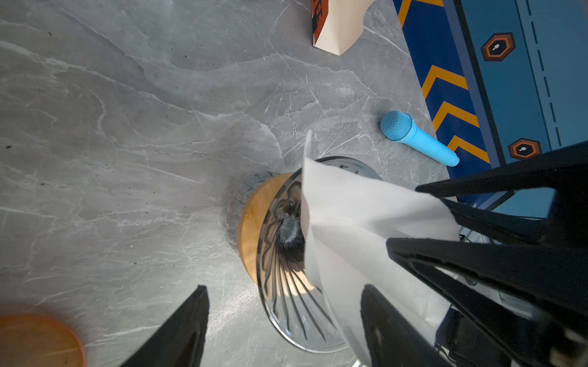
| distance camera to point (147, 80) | 227 millimeters. |
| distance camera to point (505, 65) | 384 millimeters. |
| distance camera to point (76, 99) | 201 millimeters. |
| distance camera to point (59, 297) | 190 millimeters. |
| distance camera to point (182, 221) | 237 millimeters. |
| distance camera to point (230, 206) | 260 millimeters. |
